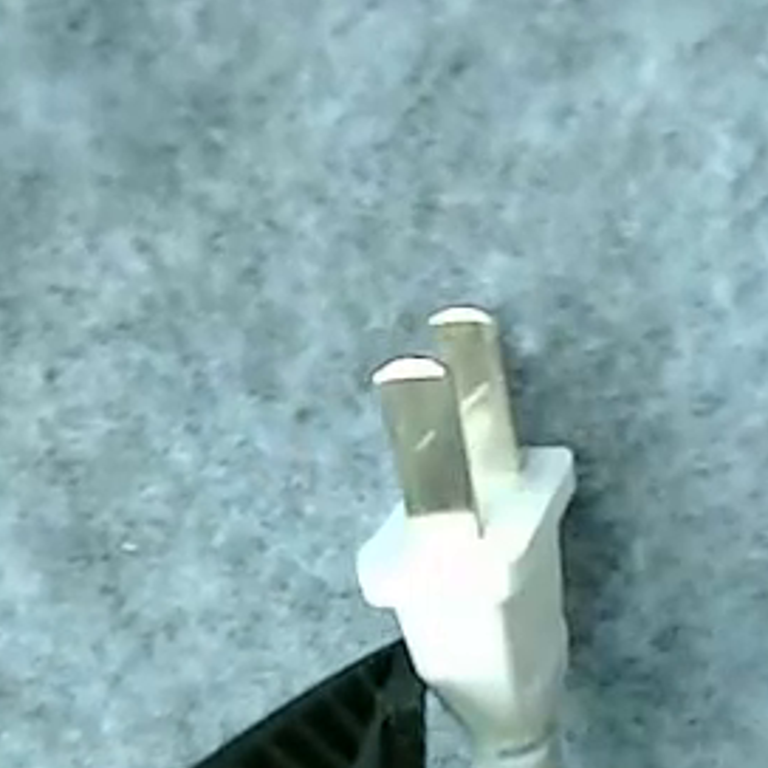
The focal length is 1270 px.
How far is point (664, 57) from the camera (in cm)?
10.7
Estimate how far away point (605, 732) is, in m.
0.138
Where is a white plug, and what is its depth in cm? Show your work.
Location: (467, 563)
Edges: (361, 582), (559, 589)
Size in pixels = √((559 − 361)² + (589 − 582)²) = 198 px
Real size ≈ 1.8 cm
Distance from the camera = focal length × real size / size in pixels = 1270 × 1.8 / 198 = 11.5 cm
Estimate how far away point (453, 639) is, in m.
0.115
